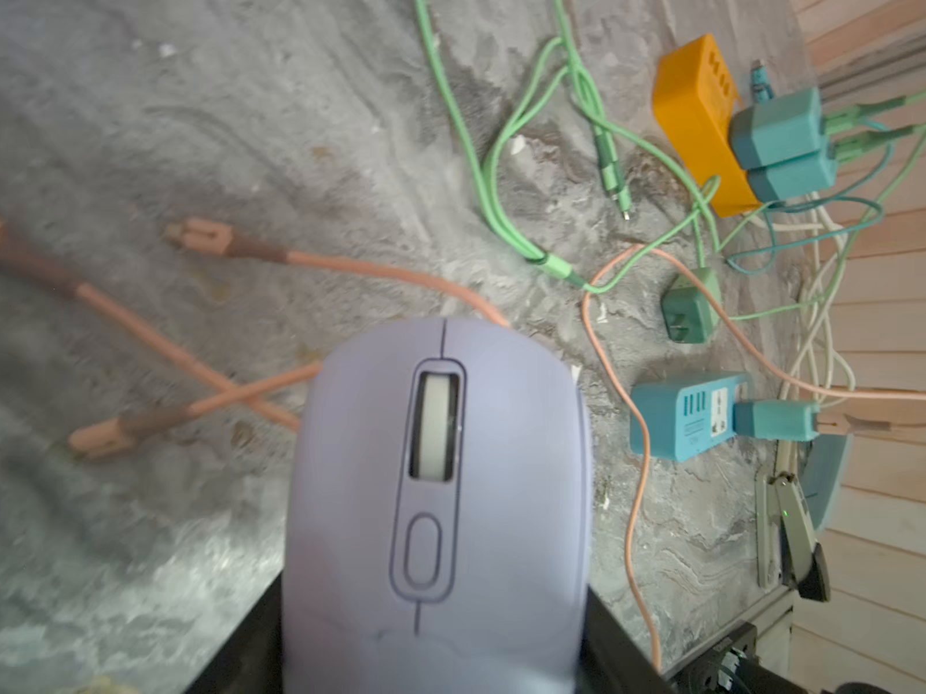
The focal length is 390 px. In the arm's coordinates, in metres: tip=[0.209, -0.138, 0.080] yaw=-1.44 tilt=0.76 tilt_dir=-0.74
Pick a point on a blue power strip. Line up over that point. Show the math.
Blue power strip: at (686, 406)
Going straight down, the gripper lands at: (320, 493)
Error right in the picture ≈ 0.248 m
Error up in the picture ≈ 0.016 m
Picture right, in the arm's axes = (cos(yaw), sin(yaw)) = (cos(-1.44), sin(-1.44)) = (0.130, -0.991)
Picture up, in the arm's axes = (-sin(yaw), cos(yaw)) = (0.991, 0.130)
Move = error right × picture right + error up × picture up = 0.248 × (0.130, -0.991) + 0.016 × (0.991, 0.130) = (0.048, -0.244) m
New position = tip + move = (0.209, -0.138) + (0.048, -0.244) = (0.257, -0.382) m
Distance to move = √(0.048² + (-0.244)²) = 0.249 m
Lined up before moving (within 0.02 m)? 0.249 ≥ 0.02, so no
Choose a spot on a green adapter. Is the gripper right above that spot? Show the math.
Green adapter: at (690, 316)
Going straight down, the gripper lands at: (320, 493)
Error right in the picture ≈ 0.275 m
Error up in the picture ≈ 0.076 m
Picture right, in the arm's axes = (cos(yaw), sin(yaw)) = (cos(-1.44), sin(-1.44)) = (0.130, -0.991)
Picture up, in the arm's axes = (-sin(yaw), cos(yaw)) = (0.991, 0.130)
Move = error right × picture right + error up × picture up = 0.275 × (0.130, -0.991) + 0.076 × (0.991, 0.130) = (0.111, -0.263) m
New position = tip + move = (0.209, -0.138) + (0.111, -0.263) = (0.320, -0.401) m
Distance to move = √(0.111² + (-0.263)²) = 0.285 m
Lined up (within 0.02 m)? 0.285 ≥ 0.02, so no
